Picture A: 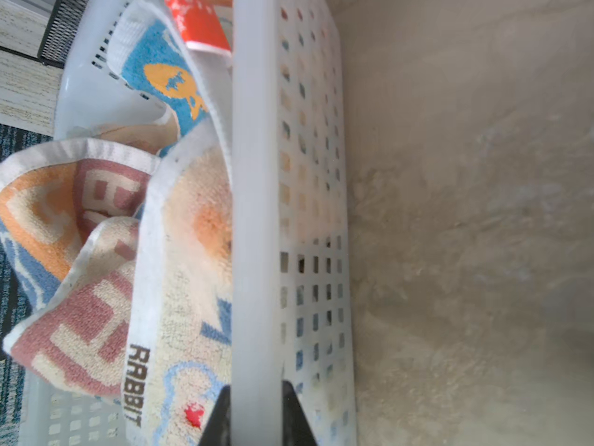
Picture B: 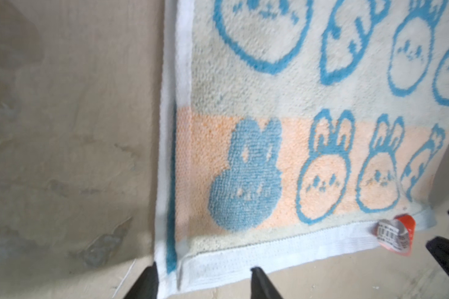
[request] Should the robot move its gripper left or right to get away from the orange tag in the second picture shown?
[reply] left
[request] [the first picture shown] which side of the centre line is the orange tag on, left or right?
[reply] left
